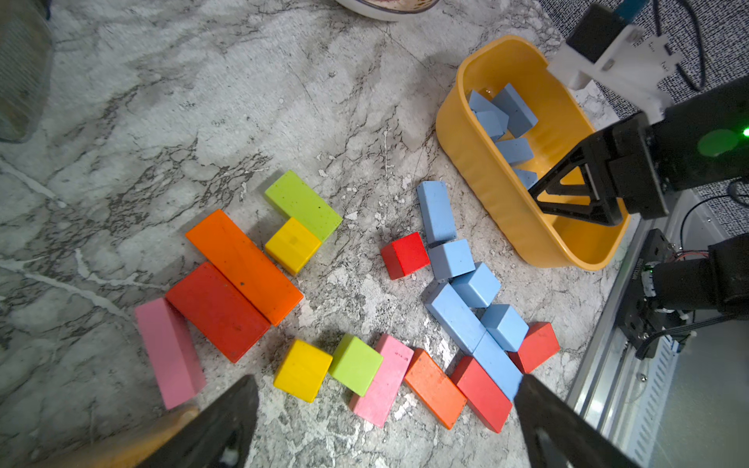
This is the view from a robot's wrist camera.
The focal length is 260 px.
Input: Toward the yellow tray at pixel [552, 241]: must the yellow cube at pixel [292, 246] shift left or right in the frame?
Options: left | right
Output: right
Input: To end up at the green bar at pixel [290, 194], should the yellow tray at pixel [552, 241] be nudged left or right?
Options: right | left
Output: left
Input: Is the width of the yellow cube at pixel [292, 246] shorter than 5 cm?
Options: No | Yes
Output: Yes
